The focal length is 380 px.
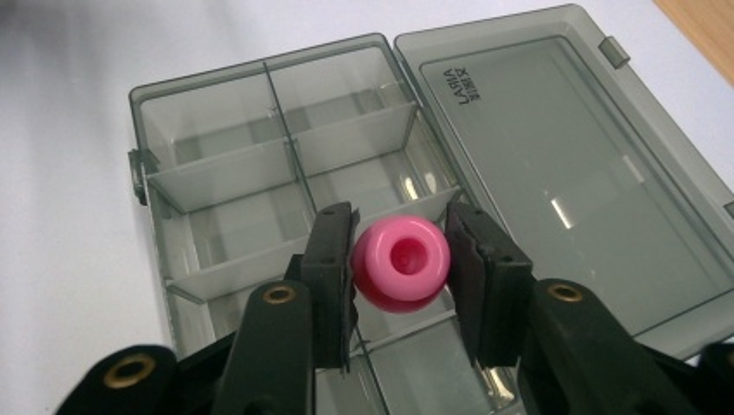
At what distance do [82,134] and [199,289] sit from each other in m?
0.131

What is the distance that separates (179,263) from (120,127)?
0.100 meters

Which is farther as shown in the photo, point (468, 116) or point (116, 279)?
point (468, 116)

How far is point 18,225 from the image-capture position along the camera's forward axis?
0.190 m

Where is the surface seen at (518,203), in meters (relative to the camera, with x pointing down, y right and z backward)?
(-0.002, 0.085, -0.210)

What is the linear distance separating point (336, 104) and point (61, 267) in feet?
0.548

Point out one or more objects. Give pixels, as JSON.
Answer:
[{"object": "pink bead", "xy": [400, 275]}]

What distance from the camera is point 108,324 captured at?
17.5cm

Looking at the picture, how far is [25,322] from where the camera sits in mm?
173

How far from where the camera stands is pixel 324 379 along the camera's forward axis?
0.169m

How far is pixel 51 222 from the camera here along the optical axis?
192 mm

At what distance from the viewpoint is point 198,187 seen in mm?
179

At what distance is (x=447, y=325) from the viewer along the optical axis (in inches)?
7.16

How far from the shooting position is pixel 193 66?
0.776ft

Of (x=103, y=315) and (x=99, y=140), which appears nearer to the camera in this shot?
(x=103, y=315)

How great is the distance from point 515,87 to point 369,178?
0.382 ft

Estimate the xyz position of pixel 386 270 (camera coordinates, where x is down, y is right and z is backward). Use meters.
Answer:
(0.012, 0.004, -0.071)

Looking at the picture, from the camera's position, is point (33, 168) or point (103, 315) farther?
point (33, 168)
